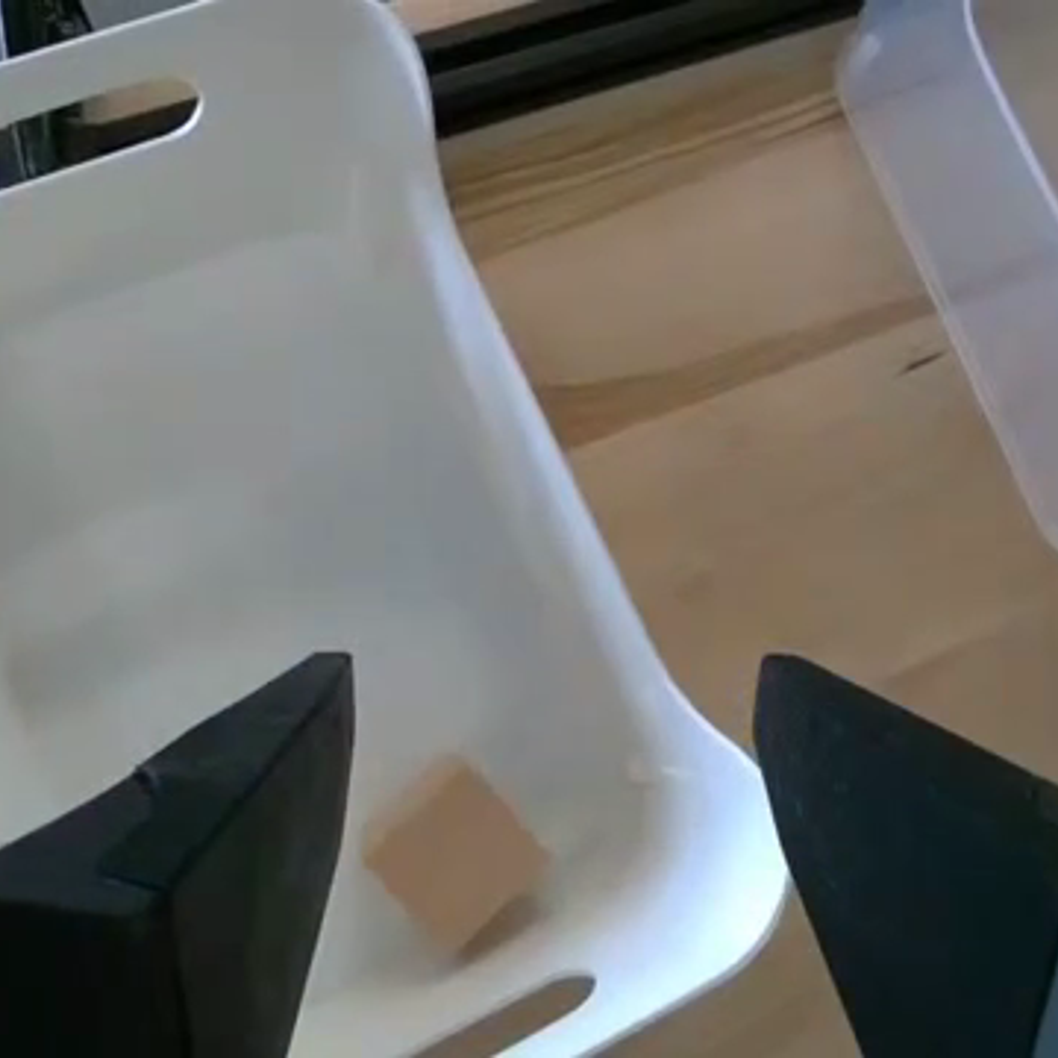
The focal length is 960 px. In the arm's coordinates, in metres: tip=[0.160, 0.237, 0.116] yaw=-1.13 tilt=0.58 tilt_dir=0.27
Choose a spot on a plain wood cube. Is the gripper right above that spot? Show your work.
Plain wood cube: at (456, 856)
Spot straight below the gripper: (469, 729)
Gap right in the image ≈ -0.004 m
Gap up in the image ≈ -0.029 m
Image right, in the arm's axes = (cos(yaw), sin(yaw)) = (cos(-1.13), sin(-1.13)) = (0.427, -0.904)
Image up, in the arm's axes = (-sin(yaw), cos(yaw)) = (0.904, 0.427)
Move = gap right * image right + gap up * image up = -0.004 * (0.427, -0.904) + (-0.029) * (0.904, 0.427) = (-0.028, -0.009) m
Goal = tip + move = (0.160, 0.237) + (-0.028, -0.009) = (0.132, 0.228) m
Distance to move = sqrt((-0.028)^2 + (-0.009)^2) = 0.029 m
Lined up (within 0.02 m)? 0.029 >= 0.02, so no
